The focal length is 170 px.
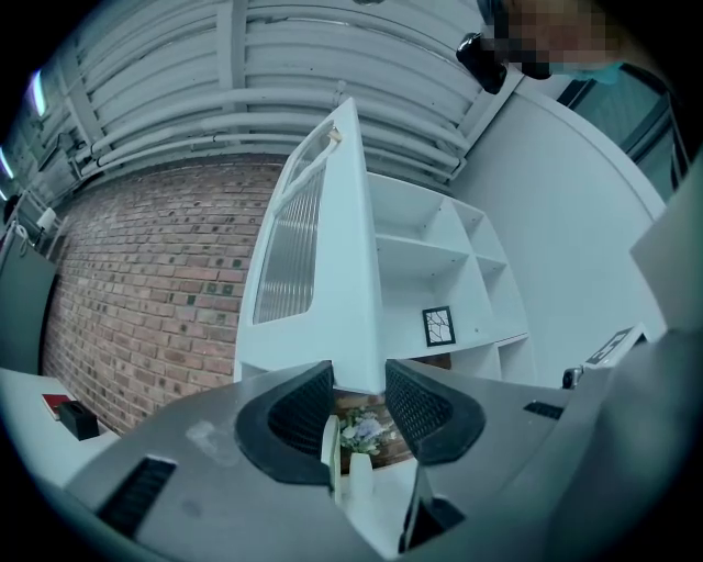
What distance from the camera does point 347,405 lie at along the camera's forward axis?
503 millimetres

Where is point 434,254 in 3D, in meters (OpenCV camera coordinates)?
(0.276, -0.089, 0.530)

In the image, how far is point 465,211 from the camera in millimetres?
712

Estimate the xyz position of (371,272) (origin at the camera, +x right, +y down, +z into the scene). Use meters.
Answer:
(0.014, -0.005, 0.122)

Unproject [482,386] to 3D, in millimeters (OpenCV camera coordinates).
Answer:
(58, 48, 55)

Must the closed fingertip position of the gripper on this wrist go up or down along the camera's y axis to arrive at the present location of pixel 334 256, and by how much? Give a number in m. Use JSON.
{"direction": "up", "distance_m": 0.074}

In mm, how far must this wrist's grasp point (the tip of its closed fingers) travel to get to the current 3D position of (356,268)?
65

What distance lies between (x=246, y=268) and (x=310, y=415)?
69.1cm

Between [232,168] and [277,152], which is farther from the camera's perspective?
[277,152]

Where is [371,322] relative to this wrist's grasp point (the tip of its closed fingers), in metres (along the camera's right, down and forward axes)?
(0.004, -0.025, 0.001)

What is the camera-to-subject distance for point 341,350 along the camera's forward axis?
114 mm

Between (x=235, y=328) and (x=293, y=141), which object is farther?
(x=293, y=141)

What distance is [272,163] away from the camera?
0.924 metres

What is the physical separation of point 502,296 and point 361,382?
2.778 ft

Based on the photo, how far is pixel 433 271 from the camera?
2.147ft

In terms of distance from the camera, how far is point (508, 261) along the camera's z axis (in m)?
0.602

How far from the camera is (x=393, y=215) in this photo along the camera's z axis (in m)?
0.764

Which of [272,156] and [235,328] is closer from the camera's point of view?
[235,328]

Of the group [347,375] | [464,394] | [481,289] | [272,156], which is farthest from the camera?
[272,156]

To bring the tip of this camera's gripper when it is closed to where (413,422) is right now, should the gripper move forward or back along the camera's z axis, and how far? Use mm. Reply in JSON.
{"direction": "back", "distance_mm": 39}

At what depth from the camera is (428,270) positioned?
64.2cm

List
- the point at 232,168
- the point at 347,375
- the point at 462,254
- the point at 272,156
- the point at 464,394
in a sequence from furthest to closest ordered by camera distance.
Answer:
1. the point at 272,156
2. the point at 232,168
3. the point at 462,254
4. the point at 347,375
5. the point at 464,394

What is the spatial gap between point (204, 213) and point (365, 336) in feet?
3.381

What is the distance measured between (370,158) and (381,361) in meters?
1.439

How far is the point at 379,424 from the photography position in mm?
399

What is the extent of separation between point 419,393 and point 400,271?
1.964 ft

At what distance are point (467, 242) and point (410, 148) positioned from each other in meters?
0.862
